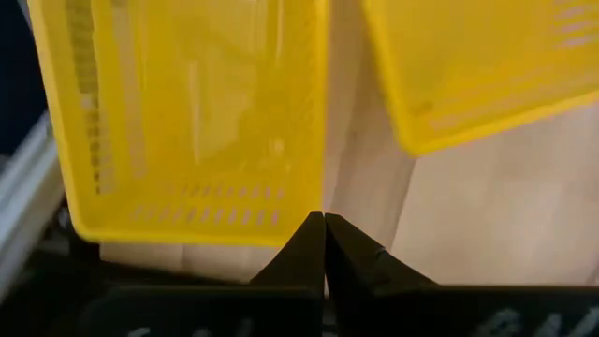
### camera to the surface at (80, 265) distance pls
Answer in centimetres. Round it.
Depth: 20 cm.

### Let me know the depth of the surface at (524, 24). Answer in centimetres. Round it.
Estimated at 17 cm.

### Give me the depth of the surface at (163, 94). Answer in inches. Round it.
I'd say 7 in.

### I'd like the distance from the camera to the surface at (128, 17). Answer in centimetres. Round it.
It's roughly 16 cm from the lens.

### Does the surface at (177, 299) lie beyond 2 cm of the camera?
Yes.

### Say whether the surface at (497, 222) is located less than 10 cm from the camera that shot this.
No.

